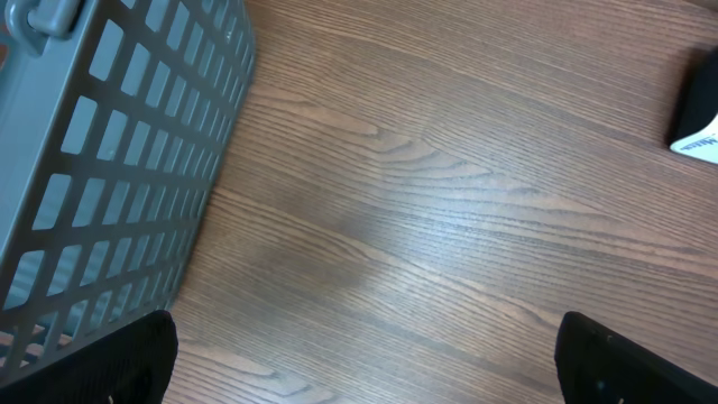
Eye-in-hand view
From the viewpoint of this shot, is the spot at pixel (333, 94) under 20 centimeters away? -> No.
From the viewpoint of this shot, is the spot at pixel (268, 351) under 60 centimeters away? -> Yes.
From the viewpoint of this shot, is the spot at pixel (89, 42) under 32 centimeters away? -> Yes.
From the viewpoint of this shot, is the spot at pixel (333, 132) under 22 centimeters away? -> No.
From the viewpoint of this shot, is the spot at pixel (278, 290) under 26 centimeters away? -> No.
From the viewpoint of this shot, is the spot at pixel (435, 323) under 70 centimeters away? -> Yes.
